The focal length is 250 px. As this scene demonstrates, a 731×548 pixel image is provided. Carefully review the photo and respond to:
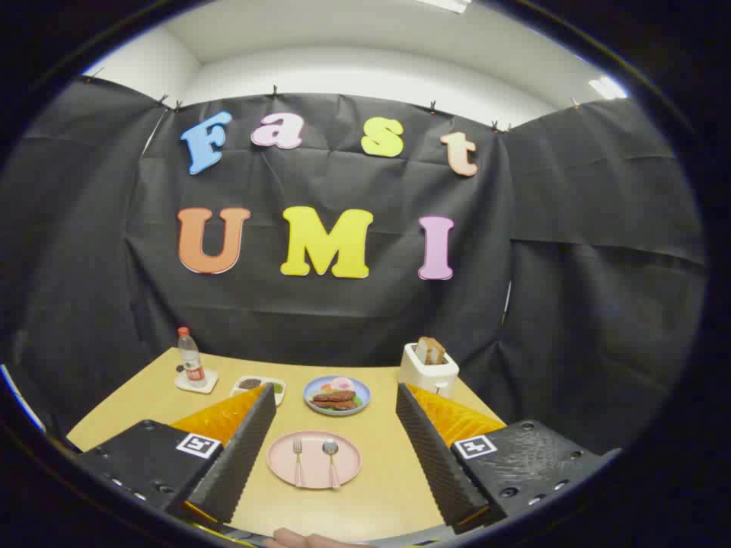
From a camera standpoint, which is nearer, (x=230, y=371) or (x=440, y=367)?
(x=440, y=367)

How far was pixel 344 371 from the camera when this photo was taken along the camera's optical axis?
82.9cm

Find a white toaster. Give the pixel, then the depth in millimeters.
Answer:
(428, 369), 597 millimeters

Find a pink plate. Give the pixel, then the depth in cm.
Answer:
(350, 459), 38.0 cm

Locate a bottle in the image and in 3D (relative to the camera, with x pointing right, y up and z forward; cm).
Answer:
(190, 356), at (-47.9, -26.3, 51.4)

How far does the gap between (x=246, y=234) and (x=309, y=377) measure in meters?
0.65

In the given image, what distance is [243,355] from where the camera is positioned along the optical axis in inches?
34.79

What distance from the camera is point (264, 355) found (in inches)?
35.63

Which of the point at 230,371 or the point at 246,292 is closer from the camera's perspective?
the point at 230,371

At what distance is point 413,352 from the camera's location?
711 mm

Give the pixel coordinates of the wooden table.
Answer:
[388,495]

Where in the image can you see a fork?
(298,470)

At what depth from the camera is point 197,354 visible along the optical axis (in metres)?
0.54

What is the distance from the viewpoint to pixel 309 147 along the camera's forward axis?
885 millimetres

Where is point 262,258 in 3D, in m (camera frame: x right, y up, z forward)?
(-0.394, 0.071, 0.882)

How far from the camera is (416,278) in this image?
101.5cm

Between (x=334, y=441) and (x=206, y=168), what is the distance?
1196 mm

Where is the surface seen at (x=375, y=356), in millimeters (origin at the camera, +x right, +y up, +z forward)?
(49, -408, 1005)

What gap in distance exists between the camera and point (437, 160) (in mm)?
1007

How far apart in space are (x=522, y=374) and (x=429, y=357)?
2.138 feet

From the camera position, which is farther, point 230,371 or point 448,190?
point 448,190

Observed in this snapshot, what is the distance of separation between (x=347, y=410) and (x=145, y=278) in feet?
3.33

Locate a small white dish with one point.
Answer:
[255,383]
